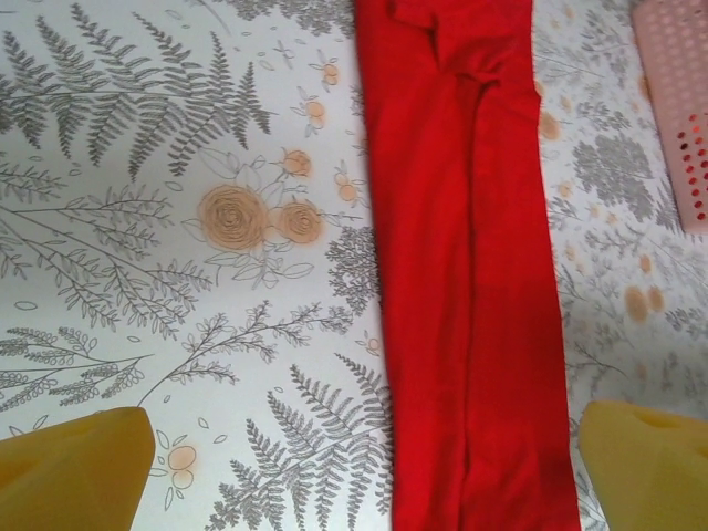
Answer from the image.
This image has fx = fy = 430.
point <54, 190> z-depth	20.8 cm
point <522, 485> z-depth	29.7 cm
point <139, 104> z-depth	23.7 cm
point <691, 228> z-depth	50.8 cm
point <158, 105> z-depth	24.2 cm
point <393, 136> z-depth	30.7 cm
